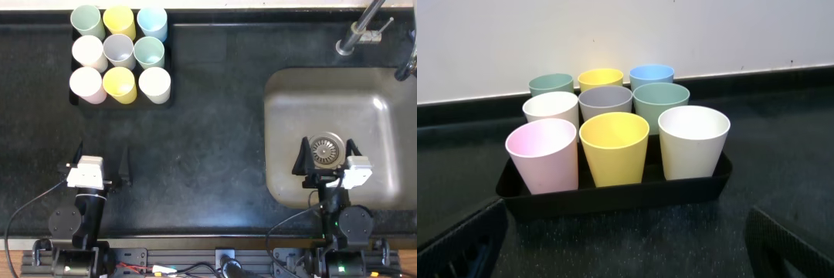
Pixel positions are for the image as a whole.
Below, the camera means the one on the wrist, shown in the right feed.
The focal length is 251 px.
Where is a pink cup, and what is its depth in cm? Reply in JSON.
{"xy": [544, 155], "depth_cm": 23.4}
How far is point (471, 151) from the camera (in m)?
0.404
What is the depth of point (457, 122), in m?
0.476
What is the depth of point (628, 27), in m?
0.436
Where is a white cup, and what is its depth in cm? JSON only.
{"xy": [694, 140], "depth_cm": 24.3}
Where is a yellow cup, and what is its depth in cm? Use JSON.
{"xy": [616, 149], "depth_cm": 23.2}
